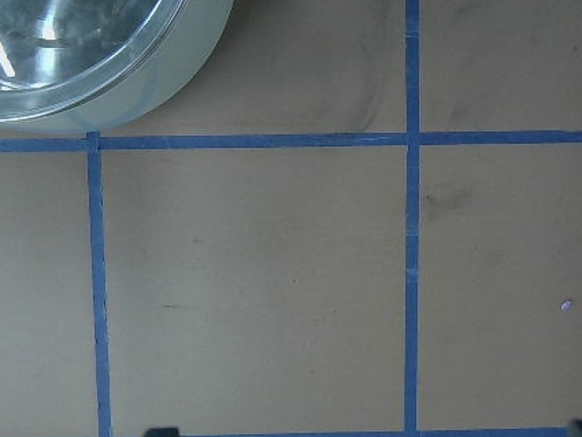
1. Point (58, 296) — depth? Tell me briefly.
That's 50.5 cm.
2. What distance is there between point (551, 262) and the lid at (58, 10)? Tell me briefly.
It's about 39.7 cm.
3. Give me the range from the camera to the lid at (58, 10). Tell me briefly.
Looks like 40.7 cm.
